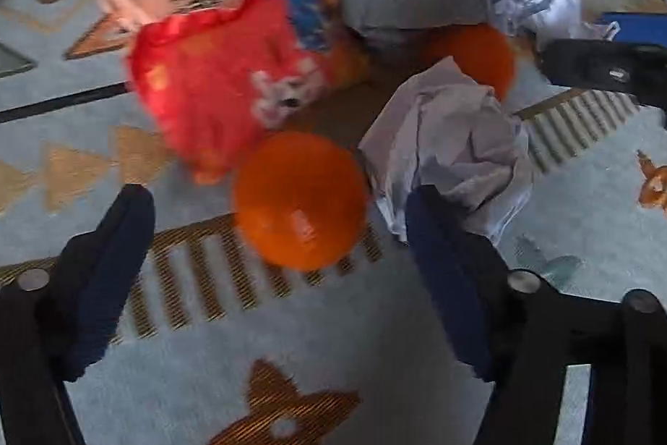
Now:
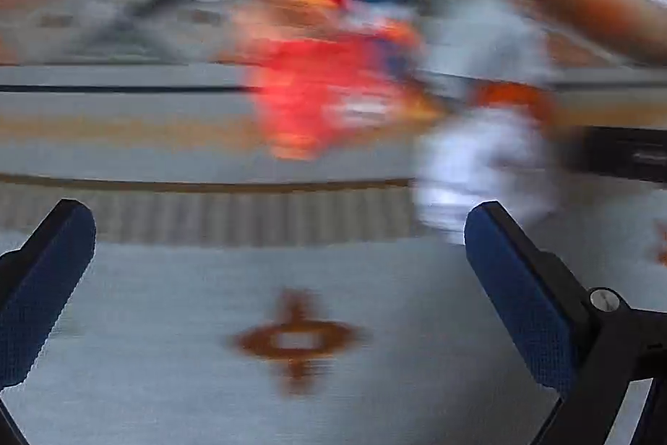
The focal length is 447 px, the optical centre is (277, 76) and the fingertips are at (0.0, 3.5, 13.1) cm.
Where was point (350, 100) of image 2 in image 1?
[265, 88]
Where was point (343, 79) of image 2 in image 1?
[250, 57]
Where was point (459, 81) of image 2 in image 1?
[390, 33]
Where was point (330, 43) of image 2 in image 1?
[225, 9]
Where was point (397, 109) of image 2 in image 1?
[319, 83]
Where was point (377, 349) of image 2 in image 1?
[366, 411]
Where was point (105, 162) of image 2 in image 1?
out of view
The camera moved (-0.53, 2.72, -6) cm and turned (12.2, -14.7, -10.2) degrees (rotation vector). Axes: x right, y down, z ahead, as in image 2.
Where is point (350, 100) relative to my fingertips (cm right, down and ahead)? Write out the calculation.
Match in image 1: (265, 88)
Lens distortion: small
Without the rotation = (265, 88) rotated by (-12.2, 14.7, 10.2) degrees = (372, 195)
Shift in y = 195 − 100 = 95 px
Pixels from centre = 195 − 76 = 119 px
Depth = (focal length × move down − pixels from centre × move ahead) ÷ shift = (447 × 2.72 − 119 × (-6)) ÷ 95 = (1215.84 − (-714)) ÷ 95 = 1929.84 ÷ 95 = 20.3 cm
Right of the camera = (x − centre x) × depth ÷ focal length = (350 − 277) × 20.3 ÷ 447 = 3.3 cm
Down from the camera = (y − centre y) × depth ÷ focal length = (100 − 76) × 20.3 ÷ 447 = 1.1 cm
Offset = (right, down, depth) − fingertips = (3.3, 1.1, 20.3) − (0.0, 3.5, 13.1) = (3.3, -2.4, 7.2) cm
Between the fingers? no
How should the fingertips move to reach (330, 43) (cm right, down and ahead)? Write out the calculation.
Match in image 1: (225, 9)
Lens distortion: small
Without the rotation = (225, 9) rotated by (-12.2, 14.7, 10.2) degrees = (344, 107)
Shift in y = 107 − 43 = 64 px
Pixels from centre = 107 − 76 = 31 px
Depth = (focal length × move down − pixels from centre × move ahead) ÷ shift = (447 × 2.72 − 31 × (-6)) ÷ 64 = (1215.84 − (-186)) ÷ 64 = 1401.84 ÷ 64 = 21.9 cm
Right of the camera = (x − centre x) × depth ÷ focal length = (330 − 277) × 21.9 ÷ 447 = 2.6 cm
Down from the camera = (y − centre y) × depth ÷ focal length = (43 − 76) × 21.9 ÷ 447 = -1.6 cm
Offset = (right, down, depth) − fingertips = (2.6, -1.6, 21.9) − (0.0, 3.5, 13.1) = (2.6, -5.1, 8.8) cm
Between the fingers? no
